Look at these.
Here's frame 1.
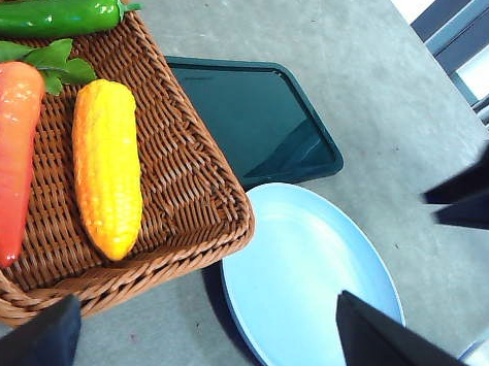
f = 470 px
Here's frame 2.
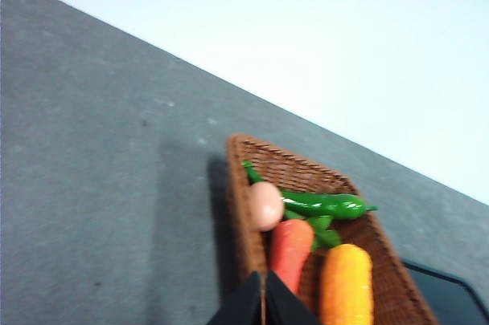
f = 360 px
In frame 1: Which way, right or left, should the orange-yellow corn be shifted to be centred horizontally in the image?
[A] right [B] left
[A]

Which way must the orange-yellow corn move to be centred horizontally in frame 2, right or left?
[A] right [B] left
[B]

